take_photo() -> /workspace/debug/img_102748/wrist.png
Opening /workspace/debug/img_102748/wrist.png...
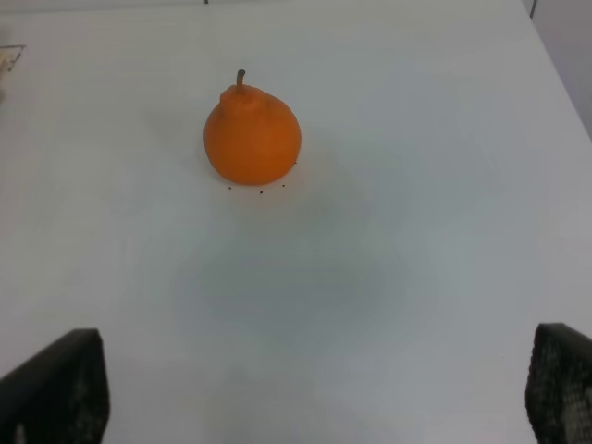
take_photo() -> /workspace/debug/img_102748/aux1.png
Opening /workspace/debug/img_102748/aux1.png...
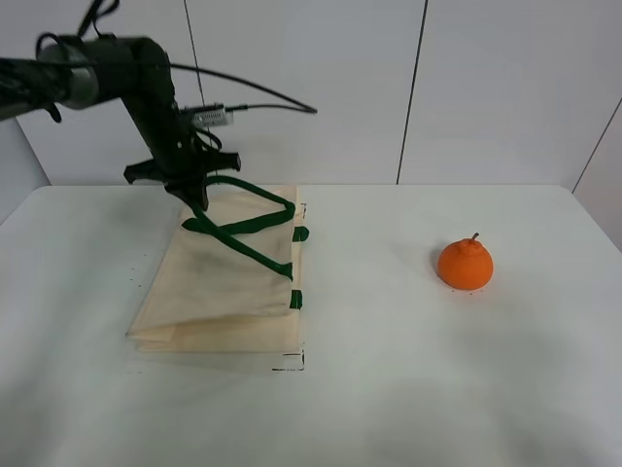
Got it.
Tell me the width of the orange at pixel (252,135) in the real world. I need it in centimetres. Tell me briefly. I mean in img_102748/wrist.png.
8.5 centimeters
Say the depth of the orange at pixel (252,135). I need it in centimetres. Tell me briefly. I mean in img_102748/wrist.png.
Close to 46.5 centimeters.
